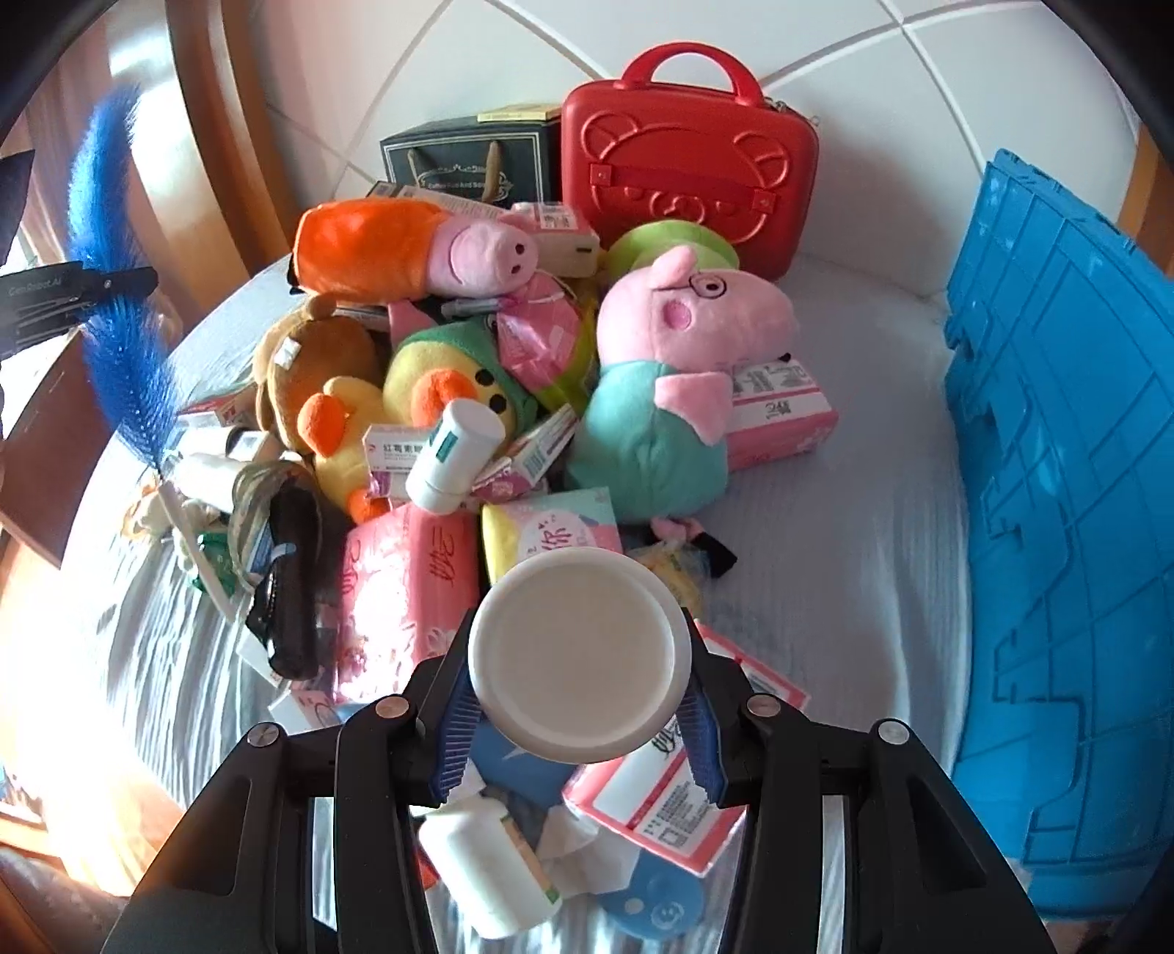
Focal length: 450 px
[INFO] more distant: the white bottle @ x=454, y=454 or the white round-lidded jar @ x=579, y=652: white bottle
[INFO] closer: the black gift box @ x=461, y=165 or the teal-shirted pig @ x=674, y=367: teal-shirted pig
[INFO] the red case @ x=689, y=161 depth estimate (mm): 375
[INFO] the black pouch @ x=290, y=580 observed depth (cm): 23.9
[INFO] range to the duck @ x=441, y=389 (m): 0.260
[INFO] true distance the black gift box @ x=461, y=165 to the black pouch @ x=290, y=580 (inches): 22.2
